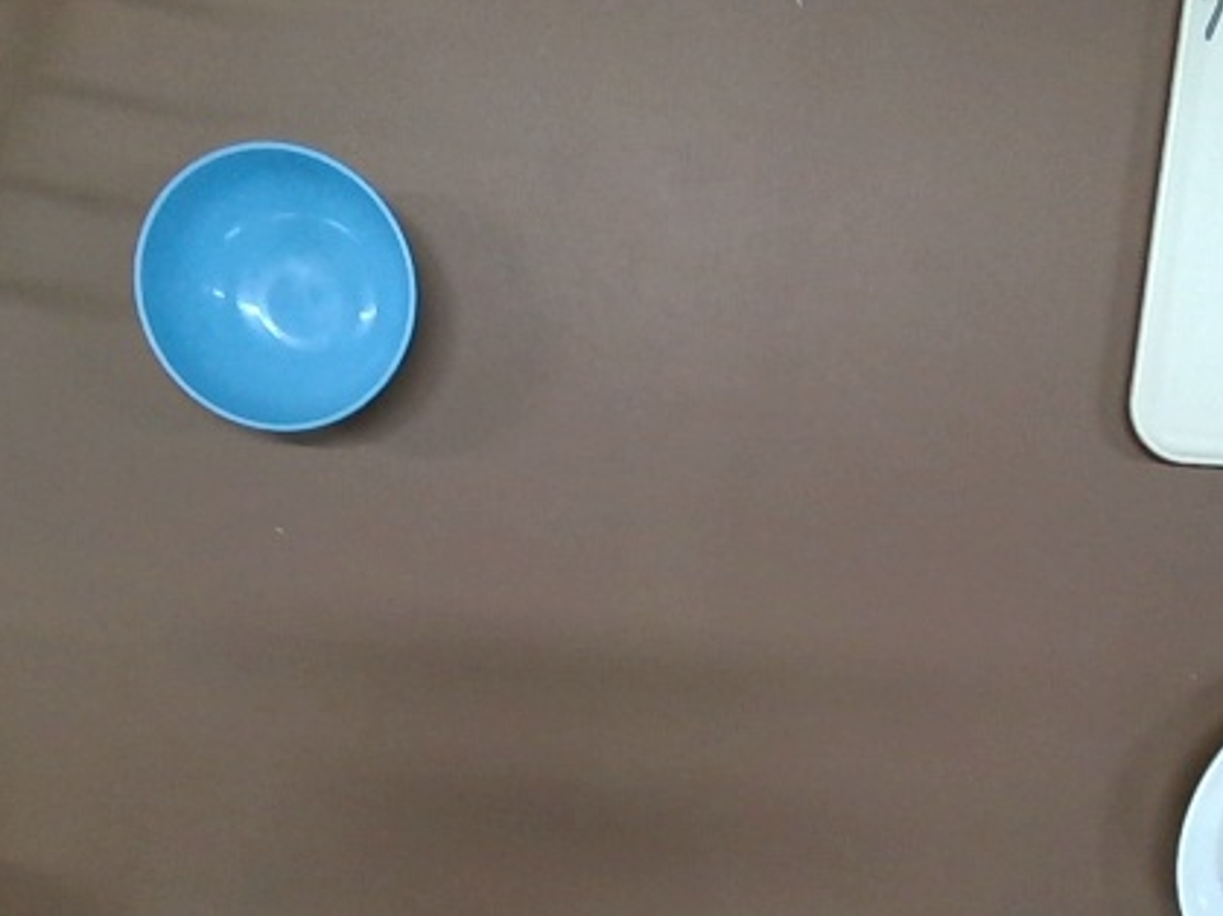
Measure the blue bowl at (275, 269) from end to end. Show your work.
Physical span ≈ 13.6 cm
Opposite edges: (275, 144), (275, 430)
Span in pixels = 430 - 144 = 286 px
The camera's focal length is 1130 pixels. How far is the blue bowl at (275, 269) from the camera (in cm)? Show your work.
Depth = focal length · physical span / span in pixels = 1130 · 13.6 / 286 = 53.7 cm
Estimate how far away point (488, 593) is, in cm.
62.9
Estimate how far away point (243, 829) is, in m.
0.653
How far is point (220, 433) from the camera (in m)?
0.606
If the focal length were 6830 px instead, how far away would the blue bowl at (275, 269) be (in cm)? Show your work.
Depth = focal length · physical span / span in pixels = 6830 · 13.6 / 286 = 324.8 cm
